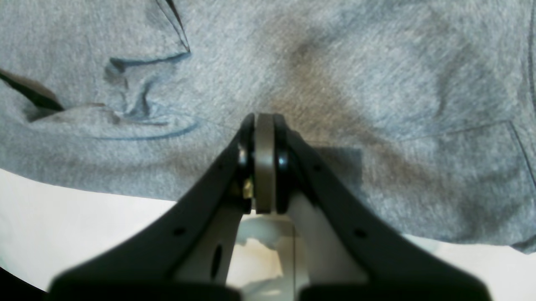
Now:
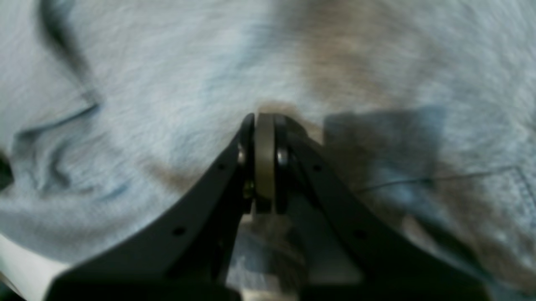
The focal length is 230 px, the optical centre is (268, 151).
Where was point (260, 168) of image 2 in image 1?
moved
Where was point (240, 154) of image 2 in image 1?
on the gripper
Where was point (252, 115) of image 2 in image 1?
on the gripper
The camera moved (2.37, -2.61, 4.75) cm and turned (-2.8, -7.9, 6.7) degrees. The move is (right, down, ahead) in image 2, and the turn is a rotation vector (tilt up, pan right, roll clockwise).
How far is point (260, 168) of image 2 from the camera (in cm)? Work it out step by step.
In image 1: it moved, so can't triangulate
Depth ≈ 8.6 cm
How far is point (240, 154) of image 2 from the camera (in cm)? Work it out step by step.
In image 1: it moves with the camera, so can't triangulate
Depth ≈ 8.8 cm
